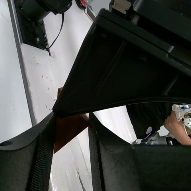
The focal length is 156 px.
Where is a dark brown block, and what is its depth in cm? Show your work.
Pixel: (69, 130)
Edge pixels: (56, 118), (73, 138)
Span in pixels = √((73 - 56)² + (138 - 118)²) = 26 px
Real span ≈ 2.3 cm
Distance = focal length × real span / span in pixels = 156 × 2.3 / 26 = 13.8 cm
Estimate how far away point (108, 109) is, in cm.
65.2
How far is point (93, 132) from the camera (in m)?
0.100
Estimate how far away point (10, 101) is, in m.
0.308
